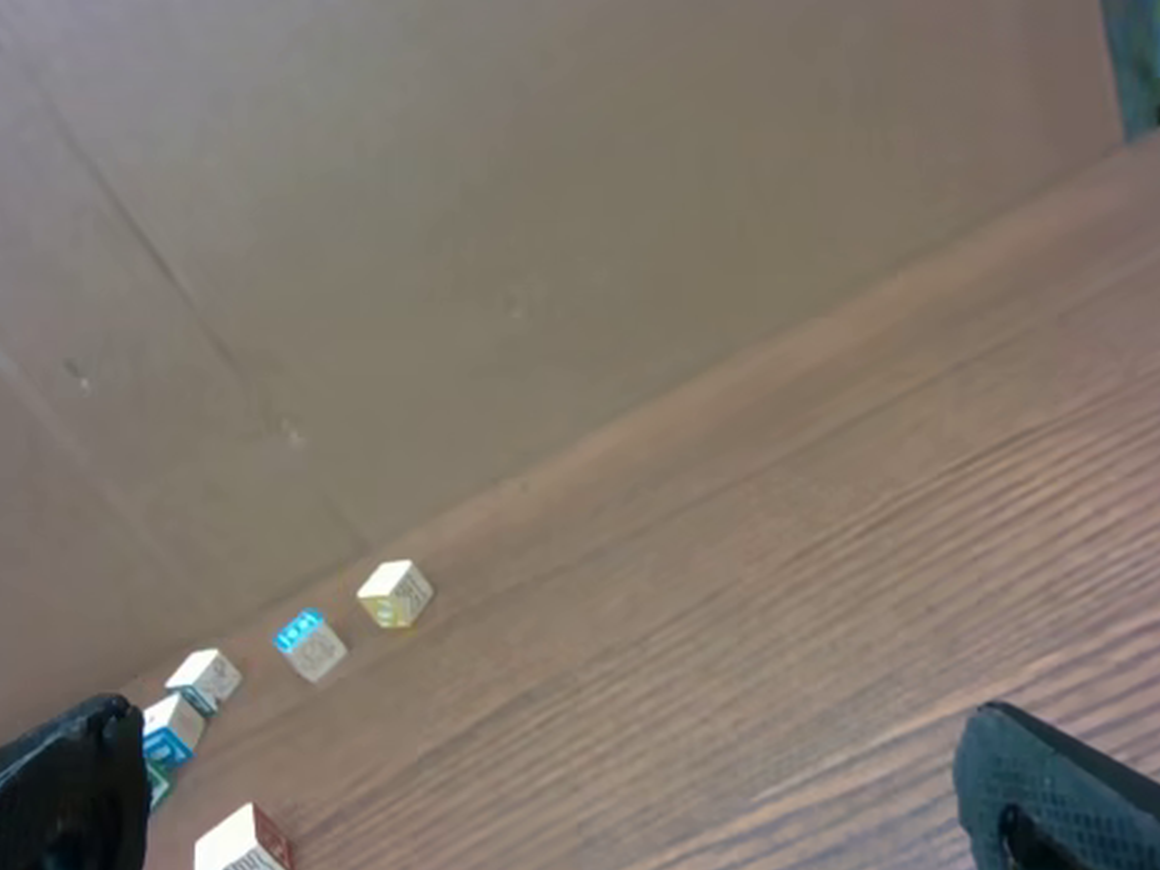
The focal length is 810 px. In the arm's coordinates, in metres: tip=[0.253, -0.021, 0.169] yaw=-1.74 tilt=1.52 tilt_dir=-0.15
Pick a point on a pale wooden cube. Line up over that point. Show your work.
Pale wooden cube: at (396, 593)
Where the gripper would land: below the image
Offset right in the image ≈ -0.212 m
Offset up in the image ≈ 0.341 m
Image right, in the arm's axes = (cos(yaw), sin(yaw)) = (cos(-1.74), sin(-1.74)) = (-0.168, -0.986)
Image up, in the arm's axes = (-sin(yaw), cos(yaw)) = (0.986, -0.168)
Move = offset right × image right + offset up × image up = -0.212 × (-0.168, -0.986) + 0.341 × (0.986, -0.168) = (0.372, 0.152) m
New position = tip + move = (0.253, -0.021) + (0.372, 0.152) = (0.625, 0.131) m
Distance to move = √(0.372² + 0.152²) = 0.402 m
Already lined up (within 0.02 m)? 0.402 ≥ 0.02, so no
